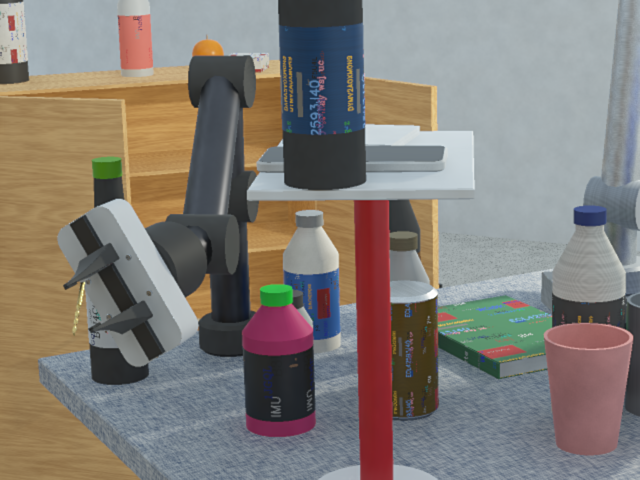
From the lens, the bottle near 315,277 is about 5.2ft away.
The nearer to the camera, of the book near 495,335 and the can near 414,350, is the can.
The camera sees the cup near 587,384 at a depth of 4.2ft.
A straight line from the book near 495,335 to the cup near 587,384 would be 1.0ft long.
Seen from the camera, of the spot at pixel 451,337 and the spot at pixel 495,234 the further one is the spot at pixel 495,234.
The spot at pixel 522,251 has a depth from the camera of 16.6ft.
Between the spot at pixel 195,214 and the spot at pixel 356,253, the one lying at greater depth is the spot at pixel 195,214.
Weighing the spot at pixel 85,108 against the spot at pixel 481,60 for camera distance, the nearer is the spot at pixel 85,108.
